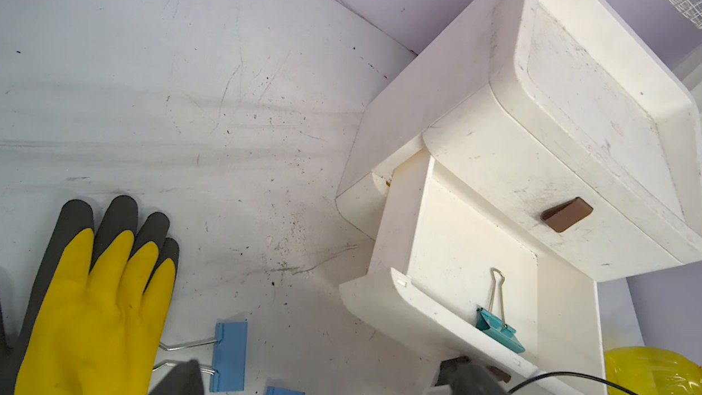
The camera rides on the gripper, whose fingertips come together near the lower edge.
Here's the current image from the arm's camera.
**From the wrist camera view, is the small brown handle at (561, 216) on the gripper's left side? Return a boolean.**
false

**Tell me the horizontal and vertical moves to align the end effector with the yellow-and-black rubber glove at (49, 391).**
left: 7.1 inches / down: 5.3 inches

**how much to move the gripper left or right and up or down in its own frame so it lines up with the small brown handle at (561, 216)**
right: 8.0 inches / down: 3.9 inches

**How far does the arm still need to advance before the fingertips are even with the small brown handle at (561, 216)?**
8.6 inches

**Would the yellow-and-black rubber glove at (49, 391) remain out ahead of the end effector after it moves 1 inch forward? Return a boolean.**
true

